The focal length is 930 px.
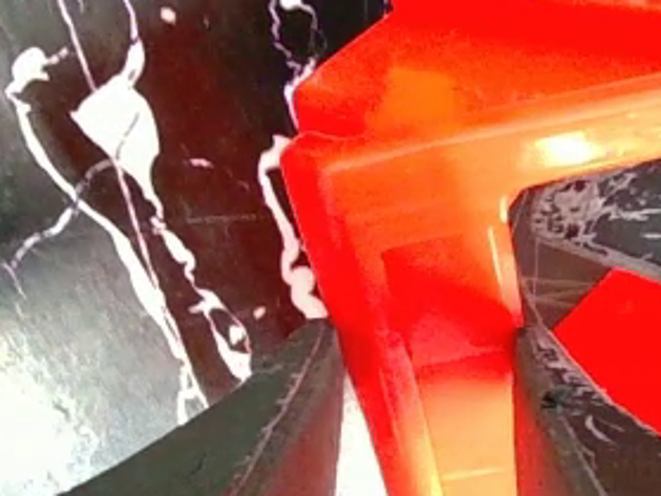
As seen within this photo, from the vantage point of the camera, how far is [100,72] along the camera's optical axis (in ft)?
0.56

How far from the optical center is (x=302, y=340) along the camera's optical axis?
5.32 inches

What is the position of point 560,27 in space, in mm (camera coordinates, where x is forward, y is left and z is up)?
(142, -36, 35)

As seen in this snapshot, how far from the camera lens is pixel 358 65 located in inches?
6.06

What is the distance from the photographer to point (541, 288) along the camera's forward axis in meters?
0.24

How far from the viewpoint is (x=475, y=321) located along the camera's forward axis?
134 millimetres

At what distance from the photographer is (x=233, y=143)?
0.632 feet

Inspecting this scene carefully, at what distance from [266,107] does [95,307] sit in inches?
2.09

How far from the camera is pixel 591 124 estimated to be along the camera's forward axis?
11.7 cm

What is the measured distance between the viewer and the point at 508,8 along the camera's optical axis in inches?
5.78

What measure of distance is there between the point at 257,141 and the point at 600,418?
11.5cm

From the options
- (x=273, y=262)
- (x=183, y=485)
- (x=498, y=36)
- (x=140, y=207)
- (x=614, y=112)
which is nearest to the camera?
(x=183, y=485)

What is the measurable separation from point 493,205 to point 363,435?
123 millimetres

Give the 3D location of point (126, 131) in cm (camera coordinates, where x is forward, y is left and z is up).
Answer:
(17.8, 3.8, 2.2)

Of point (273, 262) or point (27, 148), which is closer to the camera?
point (27, 148)

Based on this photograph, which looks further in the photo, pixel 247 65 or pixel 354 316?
pixel 247 65

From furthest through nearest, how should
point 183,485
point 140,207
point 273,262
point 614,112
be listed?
1. point 273,262
2. point 140,207
3. point 614,112
4. point 183,485

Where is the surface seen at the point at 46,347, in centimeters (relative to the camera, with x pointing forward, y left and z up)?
(17.6, 5.2, -1.8)

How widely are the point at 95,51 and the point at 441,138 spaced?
81 millimetres

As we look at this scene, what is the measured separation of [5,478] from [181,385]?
0.122 ft

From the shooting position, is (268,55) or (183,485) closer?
(183,485)

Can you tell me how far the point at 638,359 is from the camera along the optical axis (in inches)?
8.34
